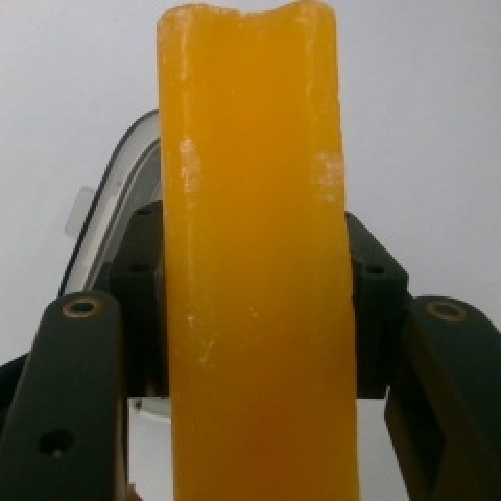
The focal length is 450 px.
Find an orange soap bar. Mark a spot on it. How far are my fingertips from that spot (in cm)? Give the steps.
Where the fingertips would meet: at (229, 231), depth ≈ 10.8 cm
Orange soap bar: at (259, 287), depth ≈ 7.8 cm
Ahead = object depth − fingertip depth = 7.8 − 10.8 = -3.0 cm
Right of the fingertips ≈ 0.4 cm
Down from the fingertips ≈ 1.1 cm
Distance = √(ahead² + right² + down²) = √((-3.0)² + 0.4² + 1.1²) = 3.2 cm
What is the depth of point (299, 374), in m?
0.077
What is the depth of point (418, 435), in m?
0.072
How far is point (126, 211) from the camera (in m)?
0.187
